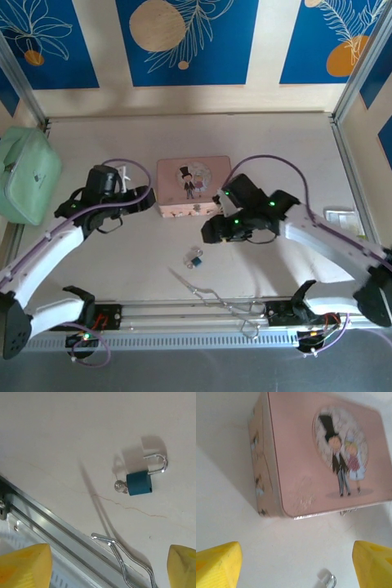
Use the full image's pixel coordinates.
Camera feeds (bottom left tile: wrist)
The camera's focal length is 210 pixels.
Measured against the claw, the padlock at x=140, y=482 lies right.
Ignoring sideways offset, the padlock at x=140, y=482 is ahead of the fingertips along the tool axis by 0.130 metres.
